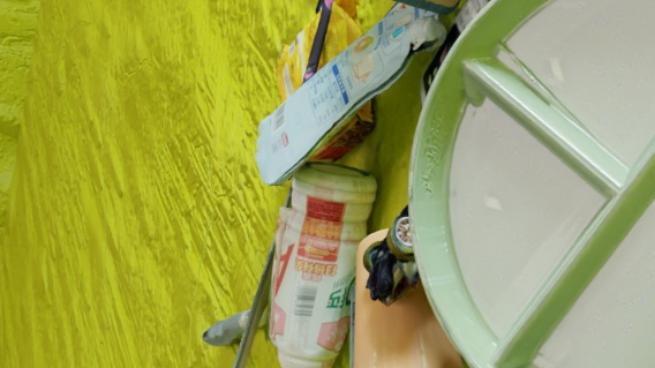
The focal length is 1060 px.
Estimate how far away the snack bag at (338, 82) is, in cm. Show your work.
Edges: (259, 174), (437, 14)
Physical size ≈ 17.8 cm
Size in the image = √((437 - 259)² + (174 - 14)²) = 239 px
Depth = focal length · physical size / size in the image = 1060 · 17.8 / 239 = 78.9 cm
